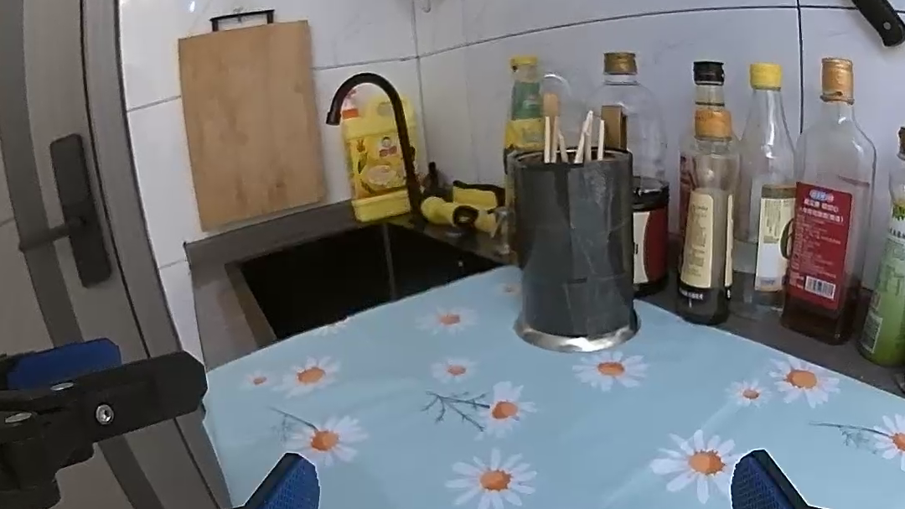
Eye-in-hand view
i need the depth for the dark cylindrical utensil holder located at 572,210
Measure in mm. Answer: Approximately 406 mm.
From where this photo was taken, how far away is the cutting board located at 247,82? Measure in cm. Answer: About 77.1 cm.
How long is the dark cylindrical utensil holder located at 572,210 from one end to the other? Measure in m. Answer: close to 0.162 m
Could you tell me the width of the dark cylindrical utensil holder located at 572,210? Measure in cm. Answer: Maybe 10.1 cm.
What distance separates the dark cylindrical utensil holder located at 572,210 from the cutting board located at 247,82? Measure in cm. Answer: Best guess: 72.6 cm.
